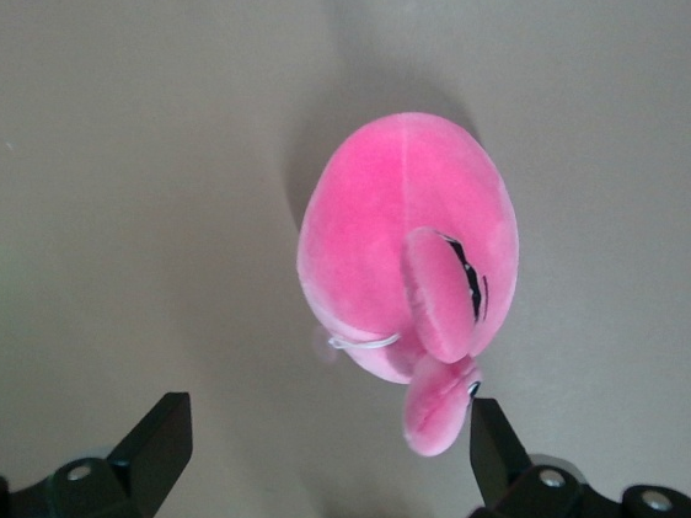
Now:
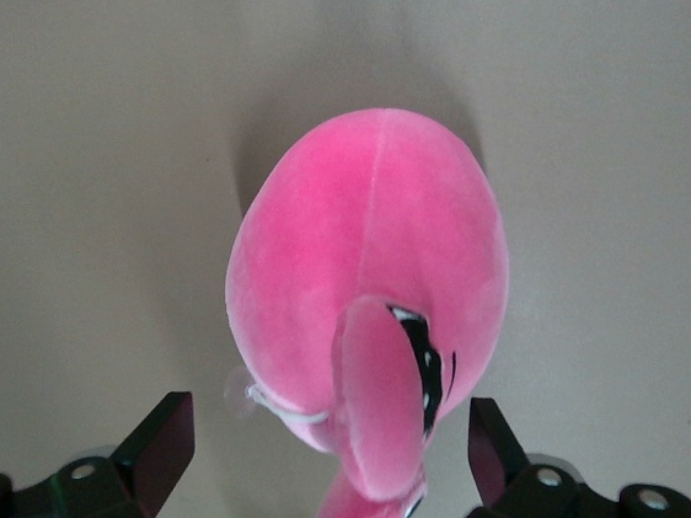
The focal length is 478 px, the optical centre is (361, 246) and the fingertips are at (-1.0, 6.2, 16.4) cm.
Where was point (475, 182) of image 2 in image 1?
[478, 155]
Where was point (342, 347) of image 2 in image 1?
[409, 257]
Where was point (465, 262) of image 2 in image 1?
[481, 209]
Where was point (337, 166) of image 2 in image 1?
[376, 156]
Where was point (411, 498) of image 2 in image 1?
[471, 378]
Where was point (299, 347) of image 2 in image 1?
[371, 287]
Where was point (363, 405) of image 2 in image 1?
[432, 286]
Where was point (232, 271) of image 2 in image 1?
[305, 249]
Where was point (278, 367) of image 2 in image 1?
[356, 307]
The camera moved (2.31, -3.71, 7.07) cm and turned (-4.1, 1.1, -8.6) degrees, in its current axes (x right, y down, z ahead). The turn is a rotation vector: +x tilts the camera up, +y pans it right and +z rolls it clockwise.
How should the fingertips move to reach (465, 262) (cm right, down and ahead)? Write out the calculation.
Match in image 1: (481, 209)
Lens distortion: small
With the camera's turn undone = (481, 209) rotated by (4.1, -1.1, 8.6) degrees = (479, 193)
Shift in y = 193 - 262 = -69 px
Pixels from centre = 193 - 246 = -53 px
Depth = (focal length * move down - pixels from centre * move ahead) / shift = (478 * (-3.71) - (-53) * 7.07) / (-69) = (-1773.38 - (-374.71)) / (-69) = -1398.67 / (-69) = 20.3 cm
Right of the camera = (x - centre x) * depth / focal length = (465 - 361) * 20.3 / 478 = 4.4 cm
Down from the camera = (y - centre y) * depth / focal length = (262 - 246) * 20.3 / 478 = 0.7 cm
From the fingertips = (right, down, depth) - fingertips = (4.4, 0.7, 20.3) - (-1.0, 6.2, 16.4) = (5.4, -5.5, 3.9) cm
Would closing now pinch that exact spot? no
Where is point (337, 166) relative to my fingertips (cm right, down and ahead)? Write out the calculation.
Match in image 1: (376, 156)
Lens distortion: small
With the camera's turn undone = (376, 156) rotated by (4.1, -1.1, 8.6) degrees = (383, 123)
Shift in x = 383 - 337 = 46 px
Pixels from centre = 383 - 361 = 22 px
Depth = (focal length * move right - pixels from centre * move ahead) / shift = (478 * 2.31 - 22 * 7.07) / 46 = (1104.18 - 155.54) / 46 = 948.64 / 46 = 20.6 cm
Right of the camera = (x - centre x) * depth / focal length = (337 - 361) * 20.6 / 478 = -1.0 cm
Down from the camera = (y - centre y) * depth / focal length = (166 - 246) * 20.6 / 478 = -3.4 cm
From the fingertips = (right, down, depth) - fingertips = (-1.0, -3.4, 20.6) - (-1.0, 6.2, 16.4) = (0.0, -9.6, 4.2) cm
Would closing now pinch that exact spot? no
